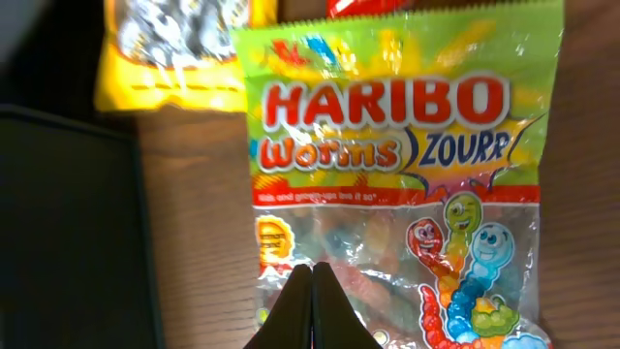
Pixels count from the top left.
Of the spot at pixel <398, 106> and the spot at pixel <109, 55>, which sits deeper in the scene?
The spot at pixel <109, 55>.

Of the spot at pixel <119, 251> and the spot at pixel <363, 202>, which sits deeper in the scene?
The spot at pixel <119, 251>.

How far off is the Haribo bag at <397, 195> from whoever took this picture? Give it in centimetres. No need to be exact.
Approx. 14 centimetres.

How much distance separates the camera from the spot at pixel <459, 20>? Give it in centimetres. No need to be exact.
Approx. 13 centimetres.

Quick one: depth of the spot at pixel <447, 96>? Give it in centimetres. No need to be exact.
Approx. 14 centimetres.

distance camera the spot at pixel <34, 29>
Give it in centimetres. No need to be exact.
Approx. 15 centimetres.

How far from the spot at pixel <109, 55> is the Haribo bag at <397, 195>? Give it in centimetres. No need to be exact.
Approx. 18 centimetres.

